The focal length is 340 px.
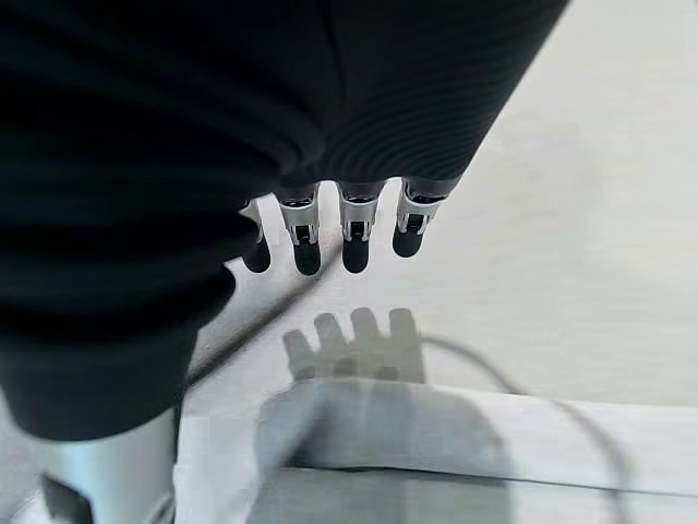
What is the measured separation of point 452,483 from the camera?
0.19 metres

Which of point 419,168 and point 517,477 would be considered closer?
point 419,168

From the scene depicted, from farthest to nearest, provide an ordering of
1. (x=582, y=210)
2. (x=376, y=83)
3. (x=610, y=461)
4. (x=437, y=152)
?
(x=582, y=210), (x=610, y=461), (x=437, y=152), (x=376, y=83)

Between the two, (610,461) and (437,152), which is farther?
(610,461)

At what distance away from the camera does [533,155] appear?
26.0 cm

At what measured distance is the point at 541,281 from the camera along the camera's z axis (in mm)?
216

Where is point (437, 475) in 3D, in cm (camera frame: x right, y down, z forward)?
(5.8, 10.9, 19.2)

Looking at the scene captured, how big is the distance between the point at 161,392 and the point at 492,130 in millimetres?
308

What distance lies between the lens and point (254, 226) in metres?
0.07

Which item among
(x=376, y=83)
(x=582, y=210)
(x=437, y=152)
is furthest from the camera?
(x=582, y=210)

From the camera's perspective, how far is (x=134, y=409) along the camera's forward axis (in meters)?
0.06

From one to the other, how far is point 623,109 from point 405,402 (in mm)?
265

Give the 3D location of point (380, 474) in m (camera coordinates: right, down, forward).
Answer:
(0.026, 0.109, 0.192)

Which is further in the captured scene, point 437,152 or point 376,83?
point 437,152

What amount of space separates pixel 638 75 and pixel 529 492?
0.31 m

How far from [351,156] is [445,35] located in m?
0.03

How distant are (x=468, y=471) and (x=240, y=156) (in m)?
0.21

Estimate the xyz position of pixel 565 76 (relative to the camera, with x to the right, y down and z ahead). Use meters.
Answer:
(0.192, -0.166, 0.283)

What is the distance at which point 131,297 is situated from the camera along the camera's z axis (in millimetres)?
53

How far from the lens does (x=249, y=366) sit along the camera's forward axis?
236 millimetres

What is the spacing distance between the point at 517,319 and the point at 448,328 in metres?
0.04

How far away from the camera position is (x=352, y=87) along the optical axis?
6.2 centimetres

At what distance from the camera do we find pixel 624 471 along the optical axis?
179 mm
